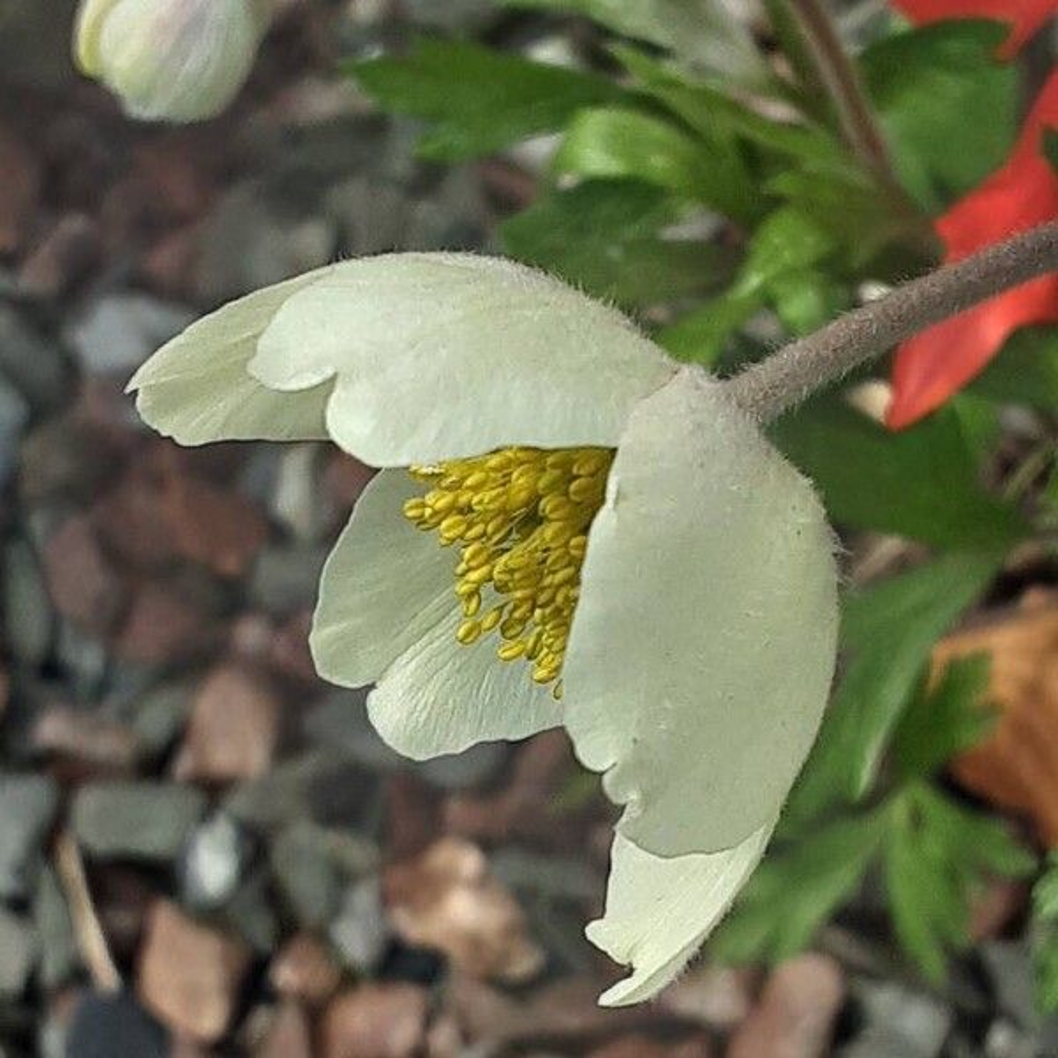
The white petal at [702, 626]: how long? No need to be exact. Somewhere around 3 cm.
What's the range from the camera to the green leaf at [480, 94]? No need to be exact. 23 cm from the camera.
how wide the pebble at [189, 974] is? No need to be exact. I'd put it at 1 cm.
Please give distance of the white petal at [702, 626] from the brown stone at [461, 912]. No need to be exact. They're about 13 cm apart.
